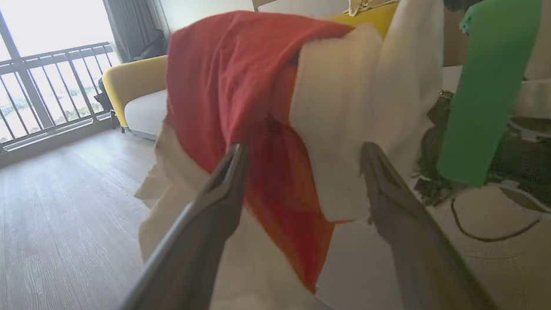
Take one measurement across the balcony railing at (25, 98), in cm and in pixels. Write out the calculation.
Real size ≈ 74.3 cm
Endpoints: (18, 59), (33, 137)
Size in the image = √((33 - 18)² + (137 - 59)²) = 79 px
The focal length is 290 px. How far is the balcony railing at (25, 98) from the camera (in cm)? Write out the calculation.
Distance = focal length × real size / size in the image = 290 × 74.3 / 79 = 272.7 cm
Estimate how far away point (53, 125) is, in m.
2.780
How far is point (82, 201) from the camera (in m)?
1.484
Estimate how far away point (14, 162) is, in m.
2.462
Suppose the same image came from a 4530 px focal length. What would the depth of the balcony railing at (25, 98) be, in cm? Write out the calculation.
Distance = focal length × real size / size in the image = 4530 × 74.3 / 79 = 4260.5 cm
